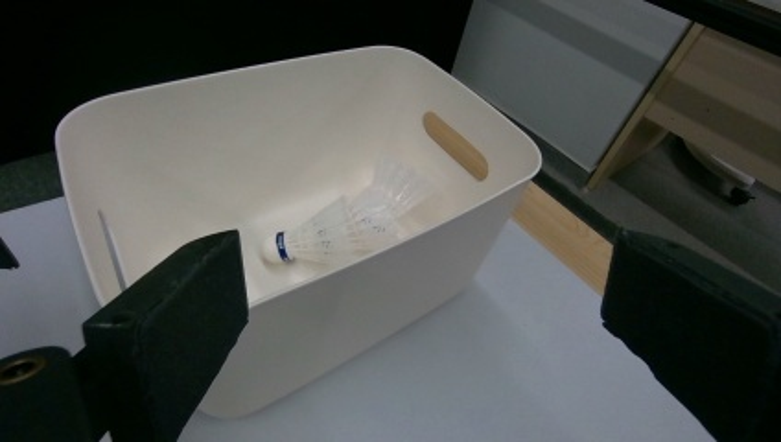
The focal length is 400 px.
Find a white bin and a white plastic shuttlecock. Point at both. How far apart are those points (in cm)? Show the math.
White bin: pixel (210, 153), depth ~ 30.8 cm
White plastic shuttlecock: pixel (354, 227), depth ~ 33.1 cm
Difference in the image plane ~ 12.3 cm
Depth difference = 33.1 - 30.8 = 2.3 cm
Distance = sqrt(difference in the image plane**2 + depth difference**2) = sqrt(12.3**2 + 2.3**2) = 12.5 cm
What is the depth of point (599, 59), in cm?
123.5
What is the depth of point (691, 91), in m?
1.11
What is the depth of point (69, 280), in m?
0.32
